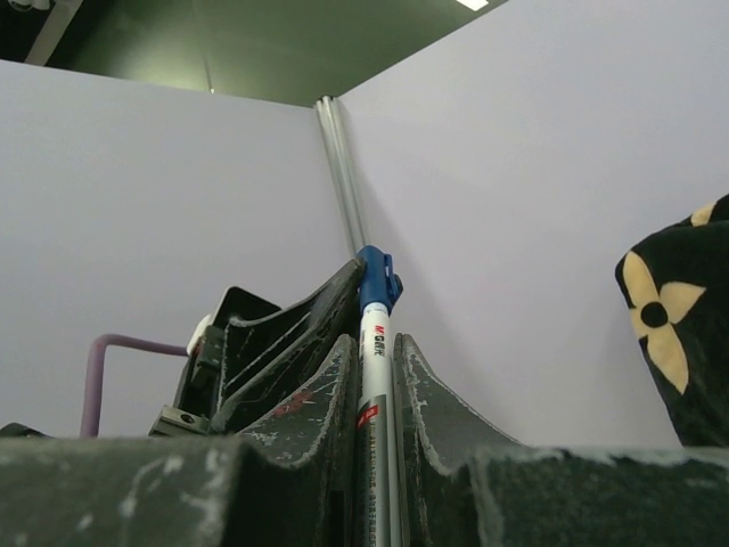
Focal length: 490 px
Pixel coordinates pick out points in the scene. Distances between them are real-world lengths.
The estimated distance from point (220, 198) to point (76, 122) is 22cm.
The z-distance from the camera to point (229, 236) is 80cm.
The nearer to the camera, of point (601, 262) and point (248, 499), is point (248, 499).
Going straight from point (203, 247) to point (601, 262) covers 59cm.
